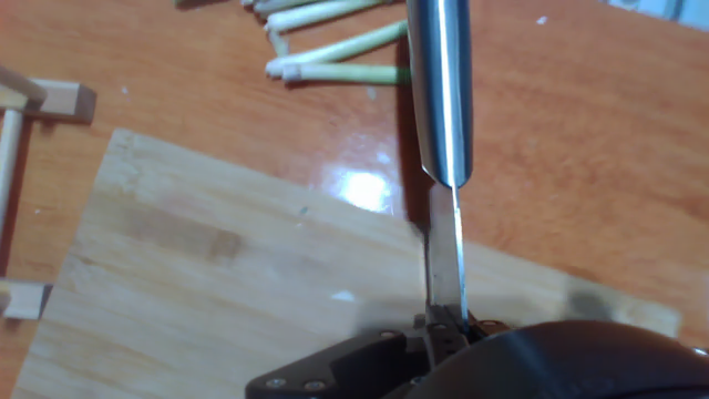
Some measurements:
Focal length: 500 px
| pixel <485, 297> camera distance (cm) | 28 |
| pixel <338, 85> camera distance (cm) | 31 |
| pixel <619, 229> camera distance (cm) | 30 |
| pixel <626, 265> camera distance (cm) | 30 |
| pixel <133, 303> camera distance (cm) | 28 |
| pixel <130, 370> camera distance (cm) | 27 |
